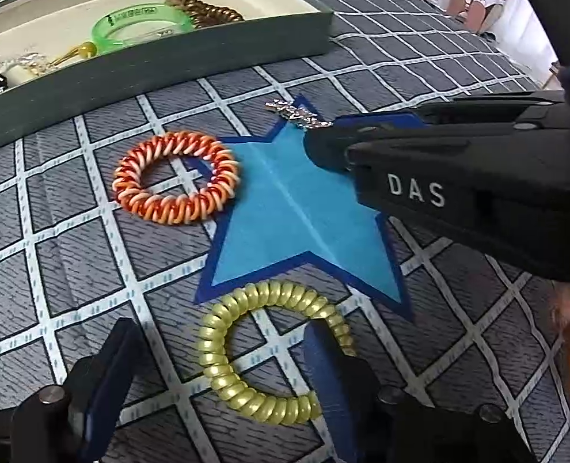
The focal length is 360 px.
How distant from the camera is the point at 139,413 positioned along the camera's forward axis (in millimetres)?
102

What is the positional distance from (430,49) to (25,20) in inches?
15.56

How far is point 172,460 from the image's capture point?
0.315 ft

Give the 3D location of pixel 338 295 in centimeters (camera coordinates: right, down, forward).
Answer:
(2.2, 2.5, 13.9)

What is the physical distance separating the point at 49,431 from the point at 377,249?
13.8 centimetres

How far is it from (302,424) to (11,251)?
14.1 centimetres

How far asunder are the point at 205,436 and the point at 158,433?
0.02 metres

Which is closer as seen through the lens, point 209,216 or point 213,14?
point 209,216

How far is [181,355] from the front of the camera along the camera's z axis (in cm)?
11.7

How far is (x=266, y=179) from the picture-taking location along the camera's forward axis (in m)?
0.17

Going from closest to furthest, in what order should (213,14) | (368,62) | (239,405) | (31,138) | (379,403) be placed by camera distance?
(379,403) < (239,405) < (31,138) < (213,14) < (368,62)

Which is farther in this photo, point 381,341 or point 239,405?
point 381,341

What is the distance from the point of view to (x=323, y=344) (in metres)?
0.10

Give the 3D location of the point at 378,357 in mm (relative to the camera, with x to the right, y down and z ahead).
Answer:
(37, 48, 128)

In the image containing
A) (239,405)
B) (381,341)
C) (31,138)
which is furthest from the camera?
(31,138)

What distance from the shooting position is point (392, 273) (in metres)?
0.15

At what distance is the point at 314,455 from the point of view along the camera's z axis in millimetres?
105

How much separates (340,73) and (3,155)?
0.22 m

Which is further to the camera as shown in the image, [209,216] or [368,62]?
[368,62]

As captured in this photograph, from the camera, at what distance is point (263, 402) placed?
0.11 m

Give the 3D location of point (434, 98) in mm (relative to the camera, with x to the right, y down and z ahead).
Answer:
(112, -95, 231)

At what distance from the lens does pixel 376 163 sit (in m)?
0.09

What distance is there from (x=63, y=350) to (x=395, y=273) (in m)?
0.14
